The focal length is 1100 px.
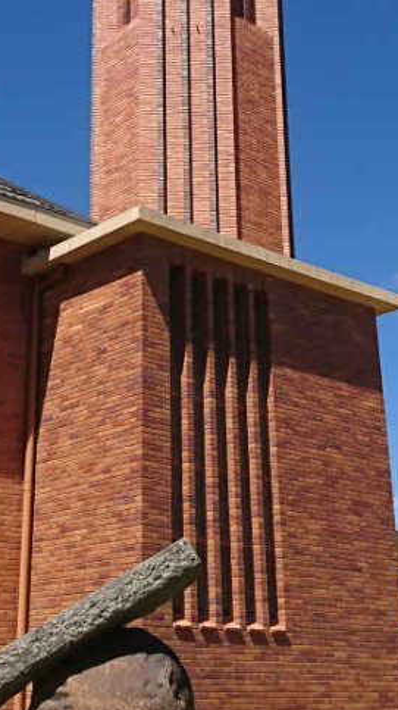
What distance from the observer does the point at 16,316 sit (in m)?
15.5

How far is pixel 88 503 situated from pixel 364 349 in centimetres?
548

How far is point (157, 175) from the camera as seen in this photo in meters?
18.2

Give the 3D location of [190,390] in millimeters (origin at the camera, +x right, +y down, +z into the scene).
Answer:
(-122, 438, 14424)

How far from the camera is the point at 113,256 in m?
14.5

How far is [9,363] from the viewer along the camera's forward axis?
597 inches

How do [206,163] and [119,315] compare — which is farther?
[206,163]

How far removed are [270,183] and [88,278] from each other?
5.33m

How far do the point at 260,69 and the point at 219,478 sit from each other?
327 inches

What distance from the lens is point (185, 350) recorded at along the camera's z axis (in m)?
14.5

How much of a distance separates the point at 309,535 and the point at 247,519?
1.09 meters

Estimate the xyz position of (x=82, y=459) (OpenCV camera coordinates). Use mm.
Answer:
(-1498, 1317, 14230)

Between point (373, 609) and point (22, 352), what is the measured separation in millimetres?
6193

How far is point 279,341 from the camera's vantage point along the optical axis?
1580cm

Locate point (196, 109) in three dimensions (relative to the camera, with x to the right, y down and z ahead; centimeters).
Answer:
(-5, -423, 1853)

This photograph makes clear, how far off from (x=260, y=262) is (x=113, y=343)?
266 centimetres

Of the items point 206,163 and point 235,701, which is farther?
point 206,163

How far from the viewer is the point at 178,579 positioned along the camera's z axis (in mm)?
6315

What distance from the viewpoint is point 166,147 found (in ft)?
60.3

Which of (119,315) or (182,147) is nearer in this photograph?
(119,315)

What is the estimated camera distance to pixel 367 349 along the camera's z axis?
17226mm
